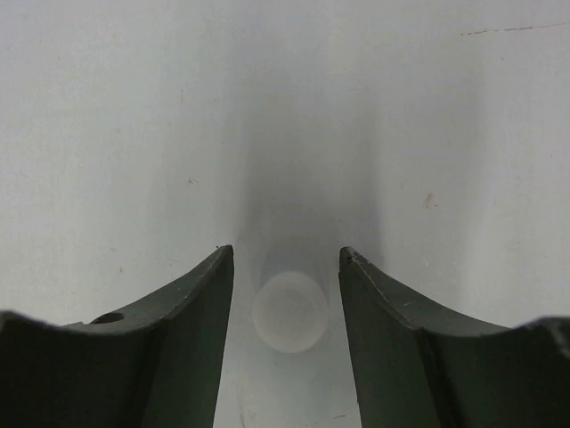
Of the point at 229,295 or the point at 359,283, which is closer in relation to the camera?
the point at 359,283

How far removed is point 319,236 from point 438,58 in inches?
3.55

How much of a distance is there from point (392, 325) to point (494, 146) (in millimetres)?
103

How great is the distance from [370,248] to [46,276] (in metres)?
0.165

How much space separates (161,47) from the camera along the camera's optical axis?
169 millimetres

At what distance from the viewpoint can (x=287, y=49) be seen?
15.7cm

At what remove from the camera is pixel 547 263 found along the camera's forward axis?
5.36 inches

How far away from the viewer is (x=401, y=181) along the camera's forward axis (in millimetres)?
147

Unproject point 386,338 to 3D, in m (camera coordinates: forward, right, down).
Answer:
(0.079, 0.022, 0.028)

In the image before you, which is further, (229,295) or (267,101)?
(267,101)

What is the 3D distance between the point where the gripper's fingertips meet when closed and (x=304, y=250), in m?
0.010

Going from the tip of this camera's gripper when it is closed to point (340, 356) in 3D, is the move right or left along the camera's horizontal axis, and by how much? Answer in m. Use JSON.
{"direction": "right", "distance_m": 0.024}

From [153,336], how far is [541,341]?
5.9cm

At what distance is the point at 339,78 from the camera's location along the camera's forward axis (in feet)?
0.500

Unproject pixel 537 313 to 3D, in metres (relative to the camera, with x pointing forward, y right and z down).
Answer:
(0.137, 0.099, 0.039)

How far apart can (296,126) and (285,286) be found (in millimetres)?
72

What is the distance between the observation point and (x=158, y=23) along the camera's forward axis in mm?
169

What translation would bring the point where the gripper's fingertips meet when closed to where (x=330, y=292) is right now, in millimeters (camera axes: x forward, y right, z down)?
(3, 19, 16)

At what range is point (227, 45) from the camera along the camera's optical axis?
16.2cm

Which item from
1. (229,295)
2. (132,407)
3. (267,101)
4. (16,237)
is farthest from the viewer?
(16,237)

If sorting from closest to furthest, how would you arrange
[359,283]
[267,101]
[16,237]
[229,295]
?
[359,283] → [229,295] → [267,101] → [16,237]

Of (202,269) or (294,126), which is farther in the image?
(294,126)

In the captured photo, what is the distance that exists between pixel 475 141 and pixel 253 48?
4.15 inches

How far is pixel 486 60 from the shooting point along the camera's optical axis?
0.462ft

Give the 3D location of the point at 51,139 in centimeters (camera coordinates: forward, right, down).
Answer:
(18.1, -12.5, -4.0)

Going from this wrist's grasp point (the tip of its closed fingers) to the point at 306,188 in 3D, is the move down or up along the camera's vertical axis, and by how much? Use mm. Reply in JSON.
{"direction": "up", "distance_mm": 29}

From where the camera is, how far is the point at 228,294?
0.136 meters
